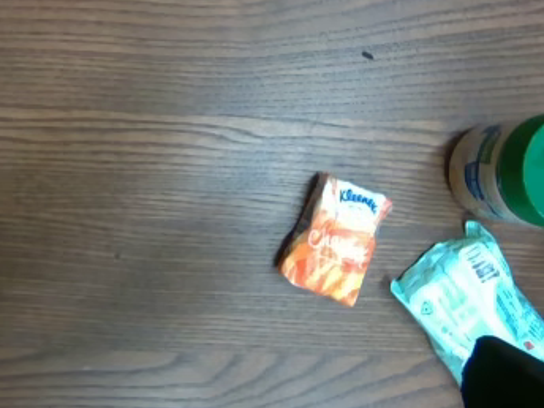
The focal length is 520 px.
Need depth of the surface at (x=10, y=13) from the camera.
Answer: 323 mm.
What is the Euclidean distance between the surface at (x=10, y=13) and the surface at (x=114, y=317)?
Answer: 218 mm.
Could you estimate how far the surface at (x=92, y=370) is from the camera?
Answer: 346 mm.
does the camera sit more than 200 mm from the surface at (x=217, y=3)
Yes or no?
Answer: Yes.
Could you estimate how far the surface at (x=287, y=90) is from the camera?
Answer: 354 mm.
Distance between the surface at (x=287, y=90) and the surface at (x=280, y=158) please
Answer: 47 mm.
